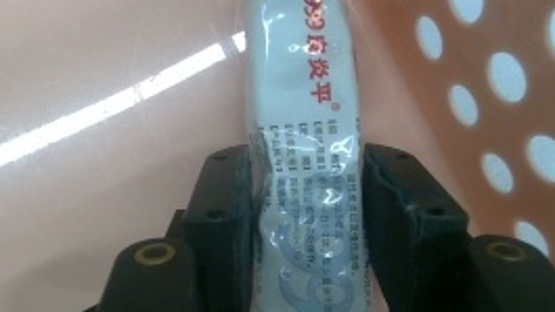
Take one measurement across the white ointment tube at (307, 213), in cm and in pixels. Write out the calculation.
Actual size ≈ 2.3 cm
Edges: (257, 213), (363, 213)
Size in pixels = 363 - 257 = 106 px
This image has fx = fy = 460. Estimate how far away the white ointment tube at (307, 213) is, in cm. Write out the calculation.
Distance = focal length × actual size / size in pixels = 460 × 2.3 / 106 = 10.0 cm
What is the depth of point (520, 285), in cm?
6.7
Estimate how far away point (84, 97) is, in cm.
10.7
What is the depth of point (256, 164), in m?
0.098
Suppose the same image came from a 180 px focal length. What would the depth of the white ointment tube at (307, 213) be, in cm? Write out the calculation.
Distance = focal length × actual size / size in pixels = 180 × 2.3 / 106 = 3.9 cm
